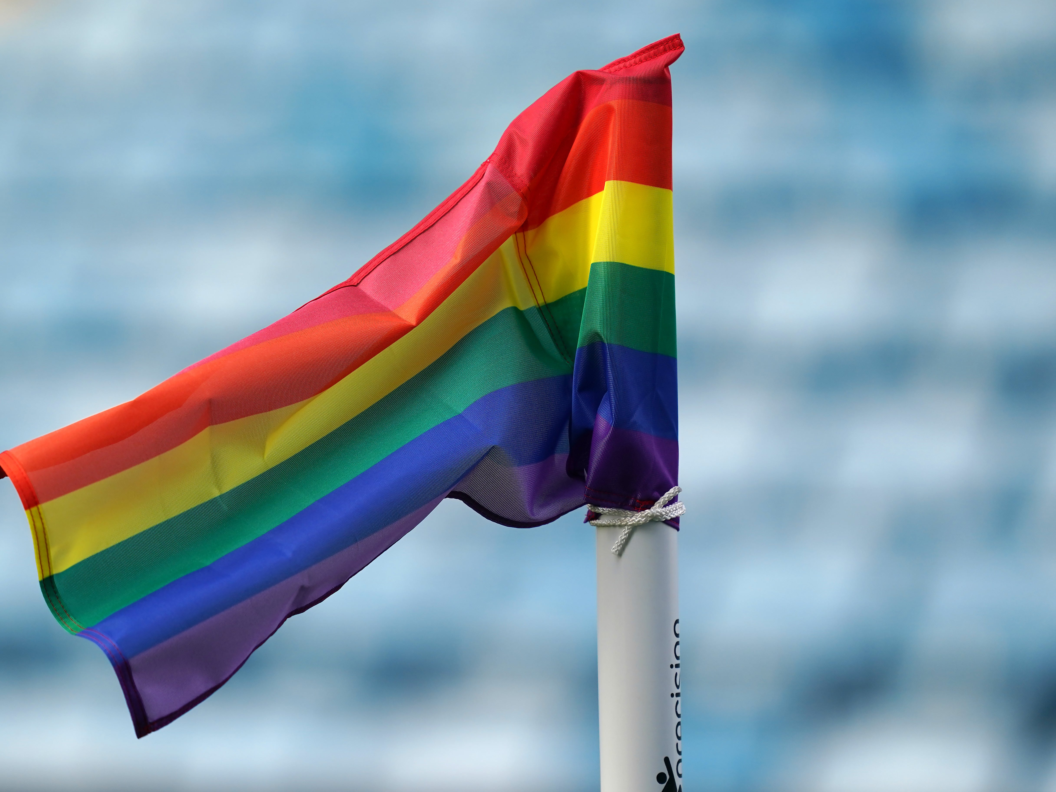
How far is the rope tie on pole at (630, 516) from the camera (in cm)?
857.3
